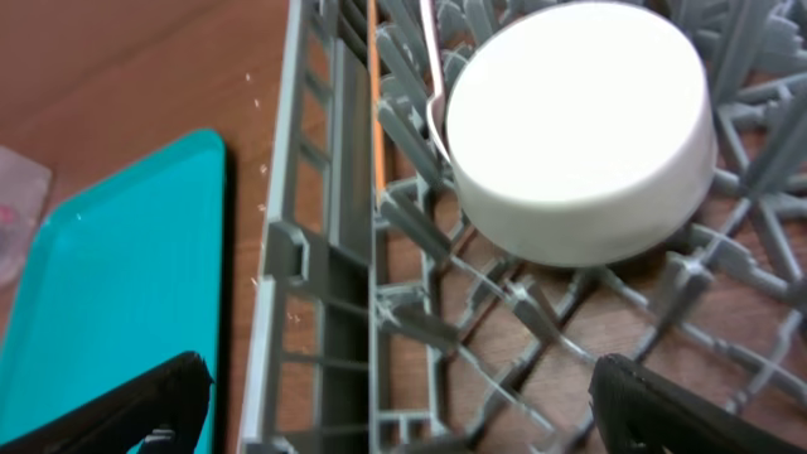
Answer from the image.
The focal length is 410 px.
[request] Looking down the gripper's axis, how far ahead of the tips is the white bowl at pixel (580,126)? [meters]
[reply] About 0.08 meters.
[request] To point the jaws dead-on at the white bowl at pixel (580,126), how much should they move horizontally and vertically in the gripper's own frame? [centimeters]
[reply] Right: 7 centimeters, up: 4 centimeters.
